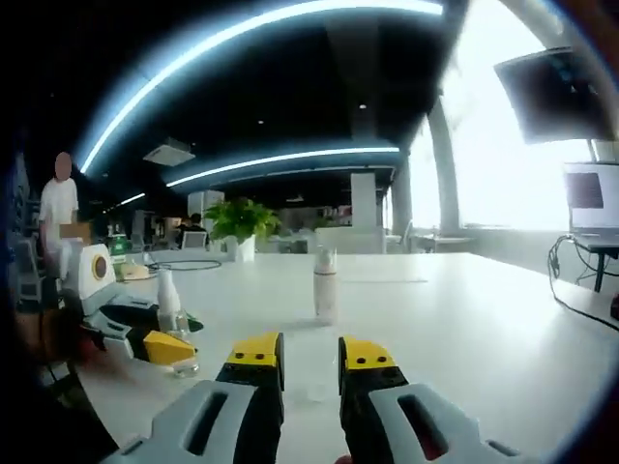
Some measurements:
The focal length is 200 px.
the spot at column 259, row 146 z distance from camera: 133.5in.
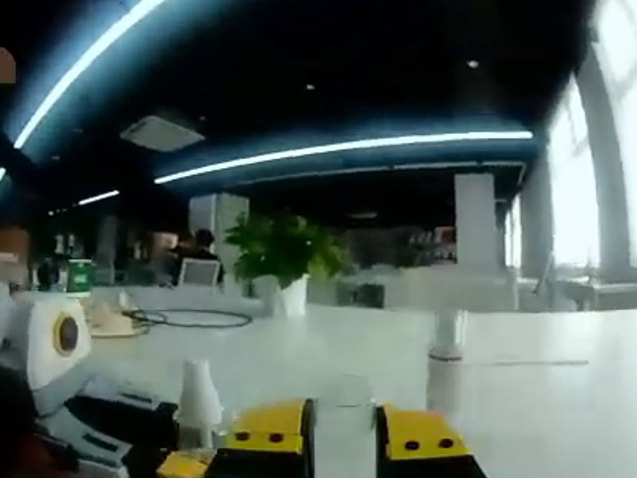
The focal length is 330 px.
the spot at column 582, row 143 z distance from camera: 87.5in.
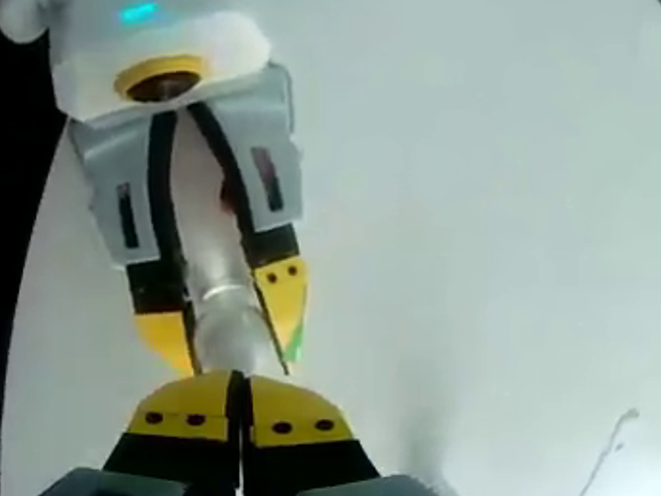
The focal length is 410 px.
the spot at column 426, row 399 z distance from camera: 10.4in.
